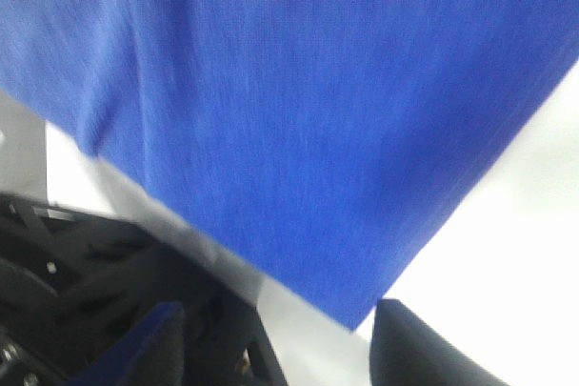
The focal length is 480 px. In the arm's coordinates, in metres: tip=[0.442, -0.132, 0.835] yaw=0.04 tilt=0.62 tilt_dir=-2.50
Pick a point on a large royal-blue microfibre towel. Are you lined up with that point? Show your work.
Large royal-blue microfibre towel: pixel (317, 133)
Going straight down, the gripper lands at: (380, 179)
Error right in the picture ≈ -0.026 m
Error up in the picture ≈ 0.011 m
Picture right, in the arm's axes = (cos(yaw), sin(yaw)) = (cos(0.04), sin(0.04)) = (0.999, 0.040)
Picture up, in the arm's axes = (-sin(yaw), cos(yaw)) = (-0.040, 0.999)
Move = error right × picture right + error up × picture up = -0.026 × (0.999, 0.040) + 0.011 × (-0.040, 0.999) = (-0.026, 0.010) m
Target = tip + move = (0.442, -0.132) + (-0.026, 0.010) = (0.416, -0.122) m
Length of the move = √((-0.026)² + 0.010²) = 0.028 m
Lined up (within 0.02 m)? 0.028 ≥ 0.02, so no
